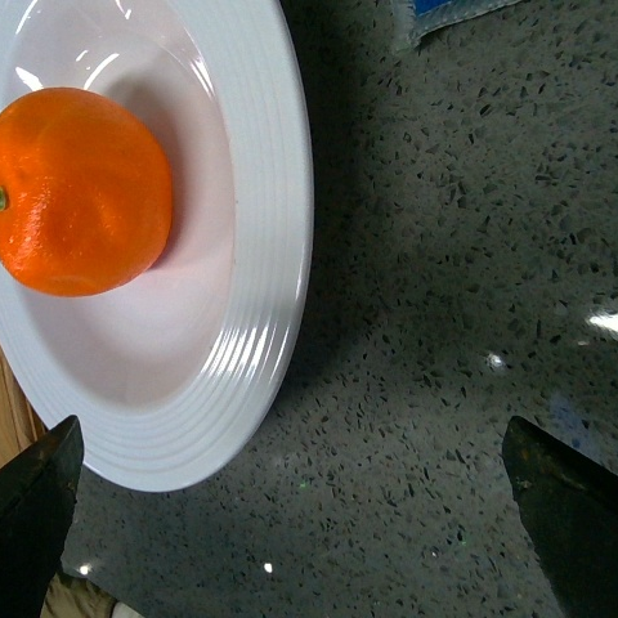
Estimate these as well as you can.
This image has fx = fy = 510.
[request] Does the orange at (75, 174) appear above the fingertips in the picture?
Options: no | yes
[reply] yes
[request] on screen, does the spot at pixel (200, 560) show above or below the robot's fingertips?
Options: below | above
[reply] below
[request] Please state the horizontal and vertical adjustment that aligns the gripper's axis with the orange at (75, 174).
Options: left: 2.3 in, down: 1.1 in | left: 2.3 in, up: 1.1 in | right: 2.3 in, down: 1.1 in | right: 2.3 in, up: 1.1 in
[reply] left: 2.3 in, up: 1.1 in
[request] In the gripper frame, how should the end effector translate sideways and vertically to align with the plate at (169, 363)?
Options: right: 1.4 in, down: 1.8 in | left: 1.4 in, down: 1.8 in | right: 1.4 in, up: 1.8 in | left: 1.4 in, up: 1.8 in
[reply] left: 1.4 in, down: 1.8 in
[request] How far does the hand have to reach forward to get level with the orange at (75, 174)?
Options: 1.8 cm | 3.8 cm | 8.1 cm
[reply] 8.1 cm
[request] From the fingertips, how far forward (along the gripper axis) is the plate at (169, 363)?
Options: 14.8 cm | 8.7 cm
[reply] 8.7 cm
